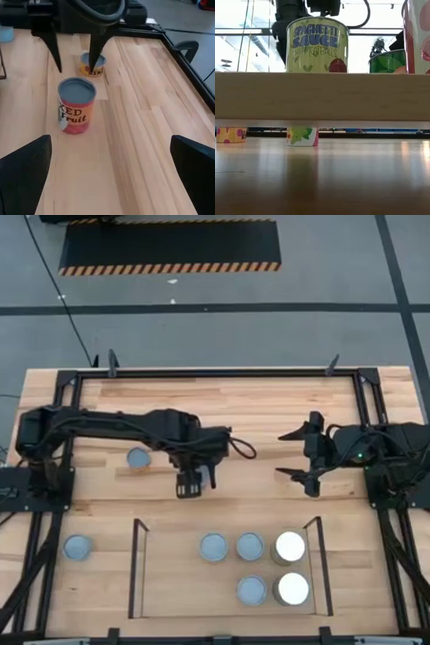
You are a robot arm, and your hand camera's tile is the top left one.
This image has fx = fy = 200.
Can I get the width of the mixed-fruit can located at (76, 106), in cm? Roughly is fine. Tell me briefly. The estimated width of the mixed-fruit can located at (76, 106) is 6 cm.
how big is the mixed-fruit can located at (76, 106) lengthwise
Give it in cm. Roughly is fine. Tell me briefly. From one end to the other, the mixed-fruit can located at (76, 106) is roughly 10 cm.
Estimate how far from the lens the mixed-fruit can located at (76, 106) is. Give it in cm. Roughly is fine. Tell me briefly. In this image, the depth of the mixed-fruit can located at (76, 106) is roughly 31 cm.
